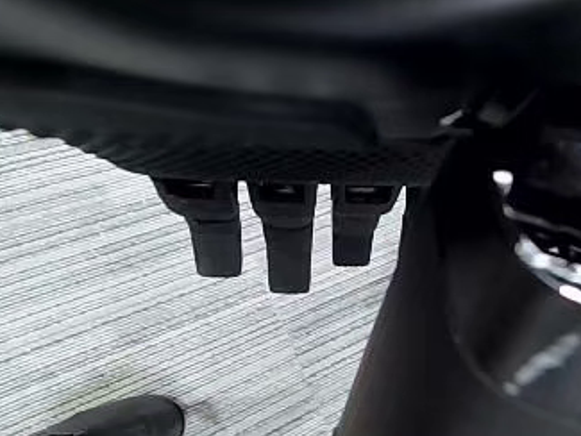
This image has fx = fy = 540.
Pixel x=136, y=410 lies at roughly 21.5 inches from the camera.
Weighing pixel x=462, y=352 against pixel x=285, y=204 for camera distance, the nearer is pixel x=462, y=352.
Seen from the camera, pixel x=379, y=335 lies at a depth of 3.2 inches.
